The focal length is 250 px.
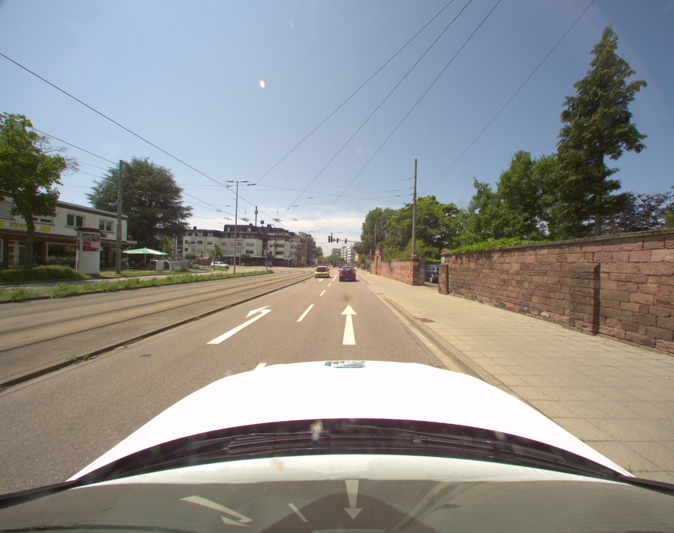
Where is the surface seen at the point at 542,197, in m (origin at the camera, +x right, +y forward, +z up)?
(22.99, 28.86, 7.65)

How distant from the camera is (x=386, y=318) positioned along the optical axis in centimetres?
718

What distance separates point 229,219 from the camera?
24.1 metres

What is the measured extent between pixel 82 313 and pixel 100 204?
4601cm

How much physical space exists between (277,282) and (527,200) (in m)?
30.3

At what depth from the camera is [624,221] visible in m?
43.2

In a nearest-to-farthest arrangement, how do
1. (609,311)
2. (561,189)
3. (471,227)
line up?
(609,311)
(561,189)
(471,227)

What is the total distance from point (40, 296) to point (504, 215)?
39137 millimetres

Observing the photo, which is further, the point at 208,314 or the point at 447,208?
the point at 447,208

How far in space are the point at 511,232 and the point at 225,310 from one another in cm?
3521

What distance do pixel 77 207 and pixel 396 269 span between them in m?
33.8

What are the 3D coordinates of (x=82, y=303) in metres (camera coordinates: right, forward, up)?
(-9.33, 9.08, -1.36)

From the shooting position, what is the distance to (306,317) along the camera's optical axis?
24.2 feet

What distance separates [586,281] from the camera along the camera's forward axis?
5.19 meters

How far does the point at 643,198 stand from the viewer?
125ft

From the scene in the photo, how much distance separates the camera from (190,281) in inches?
712

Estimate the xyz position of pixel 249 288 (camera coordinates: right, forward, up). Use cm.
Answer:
(-579, 1579, -145)

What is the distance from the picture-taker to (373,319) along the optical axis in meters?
7.02

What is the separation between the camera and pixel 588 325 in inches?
203

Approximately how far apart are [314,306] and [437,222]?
35661mm

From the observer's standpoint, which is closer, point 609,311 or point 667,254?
point 667,254

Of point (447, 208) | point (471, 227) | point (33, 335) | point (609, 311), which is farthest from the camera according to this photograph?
point (447, 208)
